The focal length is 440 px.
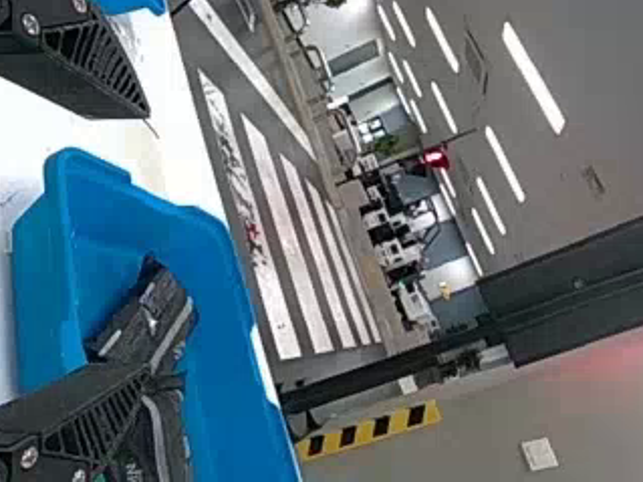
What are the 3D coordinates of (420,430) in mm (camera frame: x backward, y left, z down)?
(-2252, -503, 971)

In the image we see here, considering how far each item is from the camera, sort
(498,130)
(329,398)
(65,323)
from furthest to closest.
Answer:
1. (498,130)
2. (329,398)
3. (65,323)

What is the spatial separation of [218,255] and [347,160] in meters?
7.501

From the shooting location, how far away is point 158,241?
43.2cm

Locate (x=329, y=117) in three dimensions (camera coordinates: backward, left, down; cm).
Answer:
(-780.2, -13.6, -219.4)

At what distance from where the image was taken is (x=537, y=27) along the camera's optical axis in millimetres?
3872

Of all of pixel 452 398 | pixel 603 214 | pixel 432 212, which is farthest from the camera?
pixel 432 212

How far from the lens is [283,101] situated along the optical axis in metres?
6.441

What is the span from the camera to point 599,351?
83.13 inches

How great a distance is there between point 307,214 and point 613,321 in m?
3.595

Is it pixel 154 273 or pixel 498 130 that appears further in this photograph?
pixel 498 130

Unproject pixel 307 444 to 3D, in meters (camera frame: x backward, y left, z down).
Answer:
(-2.417, 0.080, 1.127)

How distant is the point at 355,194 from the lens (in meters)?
7.569

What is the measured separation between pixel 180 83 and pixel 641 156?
3.566m

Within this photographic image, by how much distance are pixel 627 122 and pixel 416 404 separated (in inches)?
101.36

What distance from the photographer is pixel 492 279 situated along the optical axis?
168.4 centimetres

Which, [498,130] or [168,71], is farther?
[498,130]

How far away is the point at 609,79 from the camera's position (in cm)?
319.8

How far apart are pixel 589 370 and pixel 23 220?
238.3 centimetres

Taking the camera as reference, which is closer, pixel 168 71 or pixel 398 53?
pixel 168 71

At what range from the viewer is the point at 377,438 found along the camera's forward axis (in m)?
2.307

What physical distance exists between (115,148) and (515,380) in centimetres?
220.4

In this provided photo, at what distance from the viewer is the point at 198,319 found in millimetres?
423
